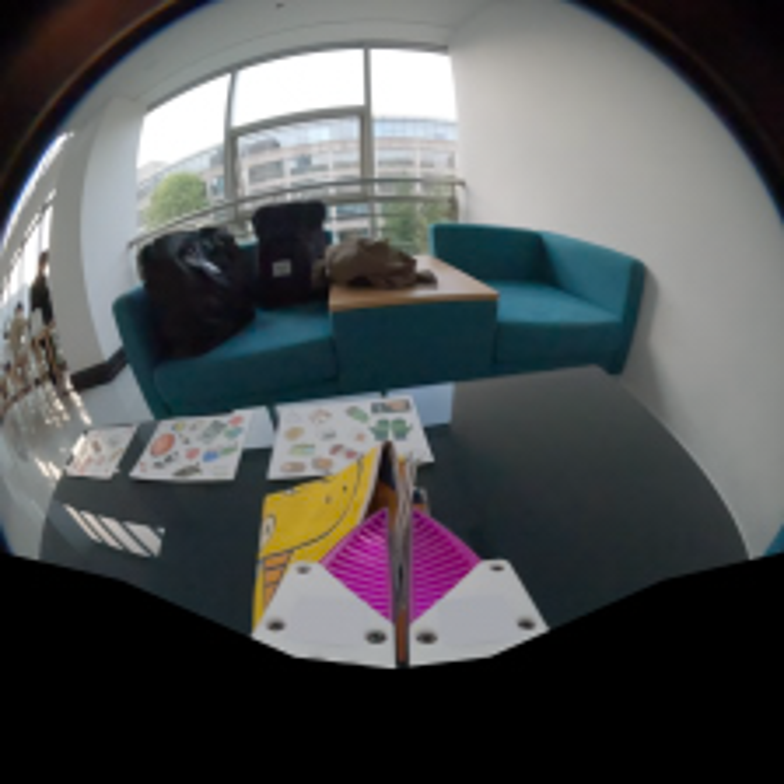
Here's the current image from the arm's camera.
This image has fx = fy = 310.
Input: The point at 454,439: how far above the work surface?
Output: 0.0 cm
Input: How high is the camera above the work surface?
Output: 28.2 cm
